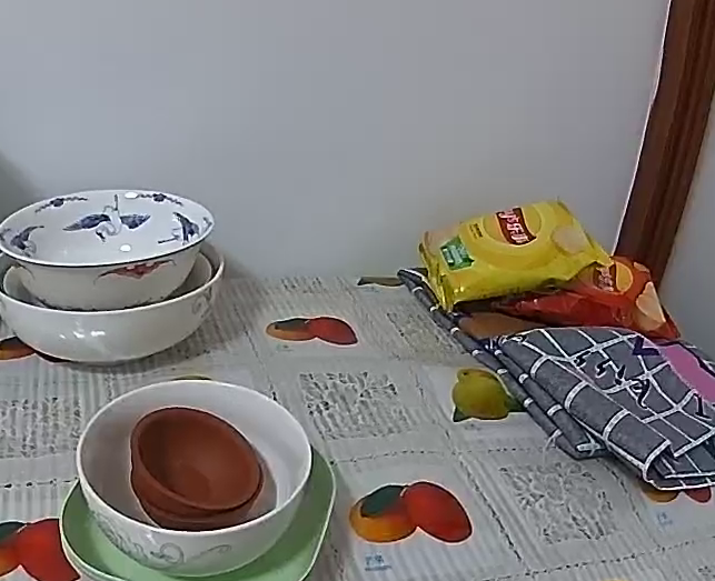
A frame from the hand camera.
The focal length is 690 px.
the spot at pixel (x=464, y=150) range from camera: 76.1 cm.
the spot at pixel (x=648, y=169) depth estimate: 84.7 cm.
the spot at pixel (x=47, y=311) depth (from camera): 45.2 cm.
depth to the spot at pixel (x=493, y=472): 47.8 cm.
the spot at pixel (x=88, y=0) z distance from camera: 54.9 cm.
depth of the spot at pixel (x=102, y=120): 59.9 cm.
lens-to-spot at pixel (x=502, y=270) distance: 66.2 cm.
